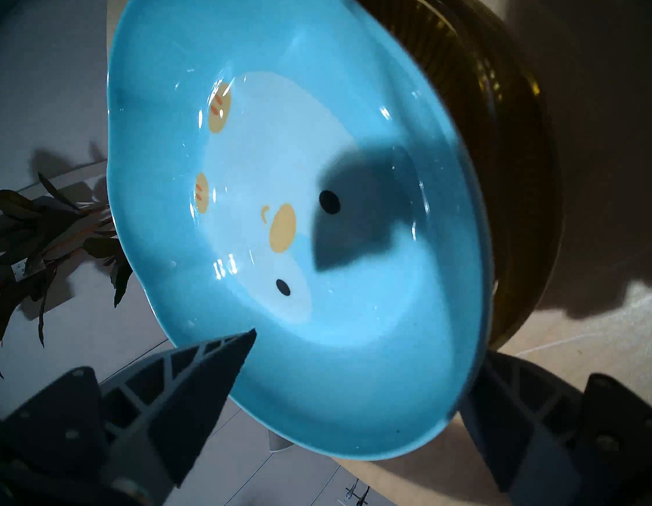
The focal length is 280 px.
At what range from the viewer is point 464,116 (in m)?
0.095

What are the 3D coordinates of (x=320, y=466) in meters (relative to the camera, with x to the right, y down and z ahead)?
(-0.050, 1.474, 1.787)

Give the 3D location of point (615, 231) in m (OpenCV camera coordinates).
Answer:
(0.107, -0.009, 0.084)

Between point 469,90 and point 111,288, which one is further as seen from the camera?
point 111,288

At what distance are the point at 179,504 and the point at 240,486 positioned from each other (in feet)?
1.318

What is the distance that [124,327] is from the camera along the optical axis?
5.320 ft

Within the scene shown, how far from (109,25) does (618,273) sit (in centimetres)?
45.3

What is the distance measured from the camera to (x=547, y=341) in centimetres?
11.7

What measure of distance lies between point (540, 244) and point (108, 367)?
87.37 inches

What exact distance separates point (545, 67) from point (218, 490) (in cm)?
226.5

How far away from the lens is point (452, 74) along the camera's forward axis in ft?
0.300

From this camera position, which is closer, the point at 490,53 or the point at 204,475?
the point at 490,53

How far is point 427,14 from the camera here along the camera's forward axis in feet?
0.284

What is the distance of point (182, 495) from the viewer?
145.2 centimetres

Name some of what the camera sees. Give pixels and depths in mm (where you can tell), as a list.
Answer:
- light-blue lobed dish (293, 214)
- amber ribbed plate (425, 26): 89 mm

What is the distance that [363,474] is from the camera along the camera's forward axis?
30.7 centimetres

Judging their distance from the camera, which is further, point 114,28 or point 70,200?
point 70,200

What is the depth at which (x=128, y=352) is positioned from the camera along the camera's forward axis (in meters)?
1.702
